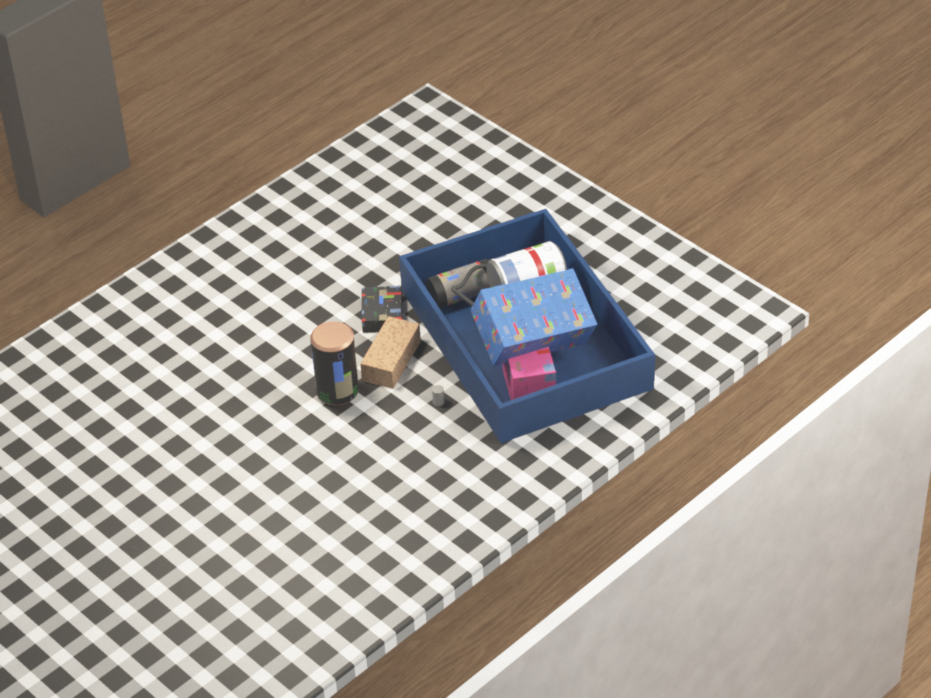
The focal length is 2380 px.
how far away is the surface at (x=882, y=101) from the camera in this shot
Use feet. Reply in plain English.
Answer: The picture puts the surface at (x=882, y=101) at a depth of 17.4 ft.
What distance separates the can @ (x=334, y=363) from the box @ (x=390, y=352), in feet? Reply in plain English.
Answer: The can @ (x=334, y=363) and the box @ (x=390, y=352) sit about 0.4 ft from each other.
What depth would a depth sensor at the camera report for the box @ (x=390, y=352), in feet? Reply in plain English.
Answer: The box @ (x=390, y=352) has a depth from the camera of 12.1 ft.
Depth to the surface at (x=225, y=353), please. Use feet. Reply in plain English.
Answer: Seen from the camera, the surface at (x=225, y=353) lies at a depth of 12.3 ft.
How far is the can @ (x=334, y=363) from where the picture was taken, in feet? Reply in plain English.
Answer: Along the camera's viewing axis, the can @ (x=334, y=363) is 11.8 ft out.
Taking the surface at (x=219, y=536) as the closer one, how much farther is the surface at (x=645, y=458), in feet? Reply in plain English.
Answer: Along the depth axis, the surface at (x=645, y=458) lies beyond the surface at (x=219, y=536) by 3.5 ft.
The cap @ (x=437, y=395) to the surface at (x=882, y=101), how far, in feet? Reply in plain English.
Answer: The distance separating the cap @ (x=437, y=395) and the surface at (x=882, y=101) is roughly 6.7 ft.
